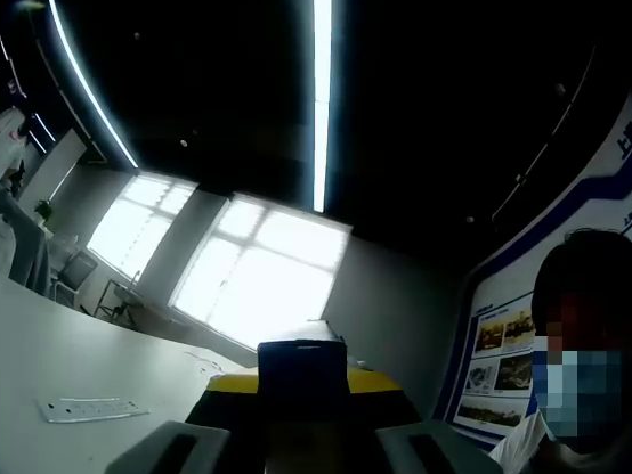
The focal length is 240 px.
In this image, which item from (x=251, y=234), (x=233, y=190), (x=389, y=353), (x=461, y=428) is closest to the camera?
(x=461, y=428)

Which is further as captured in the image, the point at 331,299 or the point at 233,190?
the point at 233,190

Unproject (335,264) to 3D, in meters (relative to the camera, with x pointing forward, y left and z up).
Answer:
(2.838, -0.235, -0.329)

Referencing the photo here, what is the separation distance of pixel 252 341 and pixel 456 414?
2273 mm

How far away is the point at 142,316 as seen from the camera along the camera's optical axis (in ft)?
7.045

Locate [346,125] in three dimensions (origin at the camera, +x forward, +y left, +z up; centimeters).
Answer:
(213.9, -29.3, 107.0)

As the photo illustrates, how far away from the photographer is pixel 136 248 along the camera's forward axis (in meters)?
2.980

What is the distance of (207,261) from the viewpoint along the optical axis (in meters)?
2.882

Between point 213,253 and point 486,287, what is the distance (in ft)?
10.721

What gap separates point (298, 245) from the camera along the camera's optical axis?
116.96 inches

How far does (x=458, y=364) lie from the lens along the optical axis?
1983mm

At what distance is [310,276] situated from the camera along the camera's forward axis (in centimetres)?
277.7

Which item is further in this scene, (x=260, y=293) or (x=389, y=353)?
(x=260, y=293)

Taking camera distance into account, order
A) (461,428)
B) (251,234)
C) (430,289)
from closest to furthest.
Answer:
(461,428), (430,289), (251,234)

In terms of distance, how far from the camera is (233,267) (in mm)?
2832

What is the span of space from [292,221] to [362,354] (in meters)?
1.847

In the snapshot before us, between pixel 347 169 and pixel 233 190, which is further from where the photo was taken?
pixel 233 190

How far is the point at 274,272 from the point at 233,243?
27.75 inches

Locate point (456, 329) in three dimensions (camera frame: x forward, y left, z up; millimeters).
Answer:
(2228, -1592, -996)

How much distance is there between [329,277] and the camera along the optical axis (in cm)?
276.4

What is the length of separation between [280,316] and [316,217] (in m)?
1.353

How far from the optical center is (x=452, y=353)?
82.43 inches

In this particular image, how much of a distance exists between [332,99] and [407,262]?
2.035 meters
